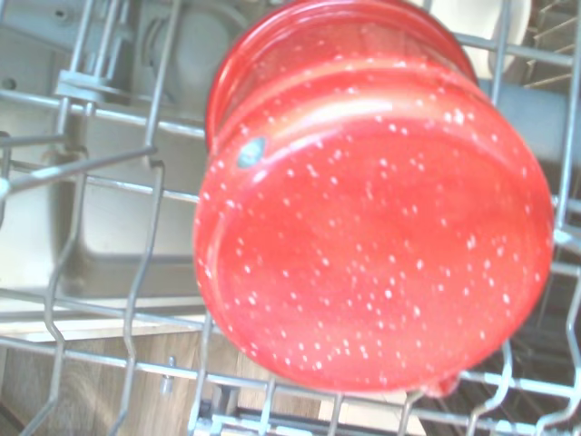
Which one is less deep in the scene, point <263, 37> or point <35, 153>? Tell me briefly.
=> Point <263, 37> is closer.
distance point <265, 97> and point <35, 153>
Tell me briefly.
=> Around 312 millimetres, point to point.
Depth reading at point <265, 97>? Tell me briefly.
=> Roughly 117 millimetres from the viewpoint.
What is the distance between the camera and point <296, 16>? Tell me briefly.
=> Somewhere near 153 millimetres.
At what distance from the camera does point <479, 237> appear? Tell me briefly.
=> Point <479, 237> sits about 112 millimetres away.
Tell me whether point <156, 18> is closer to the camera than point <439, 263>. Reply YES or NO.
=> NO
